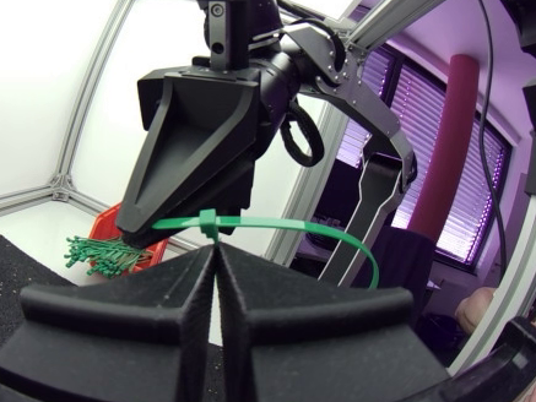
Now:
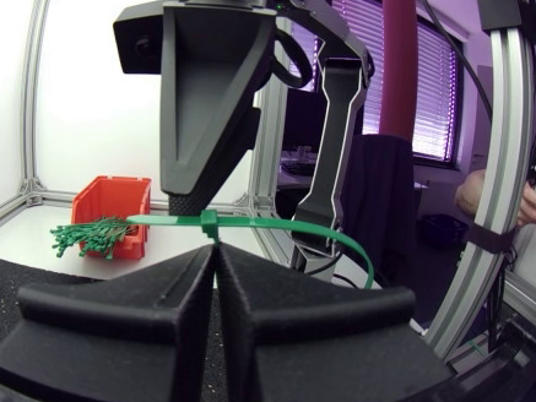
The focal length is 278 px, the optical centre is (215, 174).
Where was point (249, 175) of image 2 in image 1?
[270, 240]
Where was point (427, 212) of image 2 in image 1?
[433, 311]
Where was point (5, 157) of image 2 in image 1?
[45, 147]
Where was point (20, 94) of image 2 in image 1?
[77, 93]
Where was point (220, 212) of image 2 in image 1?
hidden
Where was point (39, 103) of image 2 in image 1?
[93, 108]
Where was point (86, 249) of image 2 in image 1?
[95, 269]
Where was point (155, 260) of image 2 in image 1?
hidden
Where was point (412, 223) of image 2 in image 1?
[413, 323]
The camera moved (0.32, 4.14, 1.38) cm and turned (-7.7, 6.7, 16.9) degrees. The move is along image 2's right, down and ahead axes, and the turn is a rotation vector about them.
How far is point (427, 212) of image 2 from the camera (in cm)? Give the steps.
In image 1: (433, 311)
Lens distortion: too large to triangulate
Depth ≈ 250.8 cm
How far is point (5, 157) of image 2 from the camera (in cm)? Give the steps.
In image 1: (45, 147)
Lens distortion: too large to triangulate
Depth ≈ 63.4 cm
